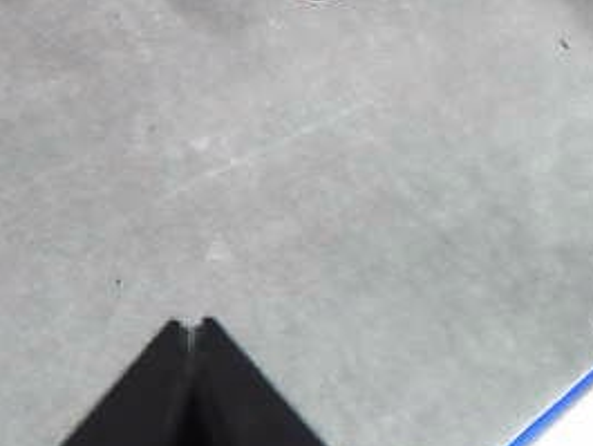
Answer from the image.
<question>Can you tell how far point (529, 68) is from the camera?</question>
<answer>20.9 inches</answer>
<question>Find the distance between point (457, 344) and the camera.</question>
<answer>16.8 inches</answer>
<question>50 inches — is point (565, 184) closer than that to the camera?</question>
<answer>yes</answer>
